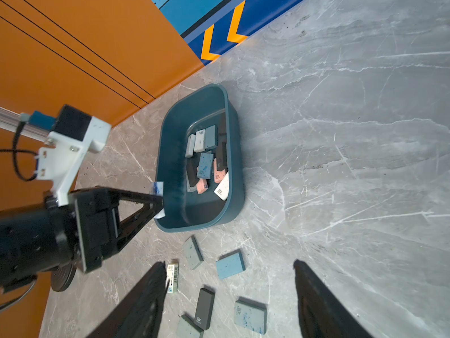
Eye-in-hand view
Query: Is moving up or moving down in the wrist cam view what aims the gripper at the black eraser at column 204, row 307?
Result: Down, toward the black eraser at column 204, row 307.
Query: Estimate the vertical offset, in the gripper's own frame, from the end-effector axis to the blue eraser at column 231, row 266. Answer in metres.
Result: The up/down offset of the blue eraser at column 231, row 266 from the tool axis, in the tool frame, is 0.17 m down.
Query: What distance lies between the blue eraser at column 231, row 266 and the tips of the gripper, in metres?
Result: Close to 0.22 m.
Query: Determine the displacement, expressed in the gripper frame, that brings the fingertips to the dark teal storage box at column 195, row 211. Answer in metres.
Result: It's 0.07 m left, 0.15 m down and 0.22 m forward in the gripper's frame.
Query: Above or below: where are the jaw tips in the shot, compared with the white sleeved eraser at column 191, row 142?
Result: The jaw tips appear below the white sleeved eraser at column 191, row 142 in the shot.
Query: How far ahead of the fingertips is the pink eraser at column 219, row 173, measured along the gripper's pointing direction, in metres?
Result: That'd be 0.24 m.
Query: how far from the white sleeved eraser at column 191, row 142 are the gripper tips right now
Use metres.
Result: 0.34 m in a straight line.
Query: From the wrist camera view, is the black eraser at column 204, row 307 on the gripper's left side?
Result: Yes.
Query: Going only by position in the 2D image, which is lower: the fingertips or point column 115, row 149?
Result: In the 2D image, the fingertips appear lower than point column 115, row 149.
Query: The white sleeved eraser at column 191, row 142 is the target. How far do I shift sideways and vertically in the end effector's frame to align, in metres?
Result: Aligning the claw with the white sleeved eraser at column 191, row 142 in the gripper frame takes 0.09 m left and 0.06 m down.
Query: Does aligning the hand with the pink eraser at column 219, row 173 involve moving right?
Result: No.
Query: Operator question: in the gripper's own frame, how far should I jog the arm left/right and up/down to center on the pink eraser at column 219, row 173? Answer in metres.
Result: To line the gripper up with the pink eraser at column 219, row 173 in its own frame, it should move 0.02 m left and 0.08 m down.
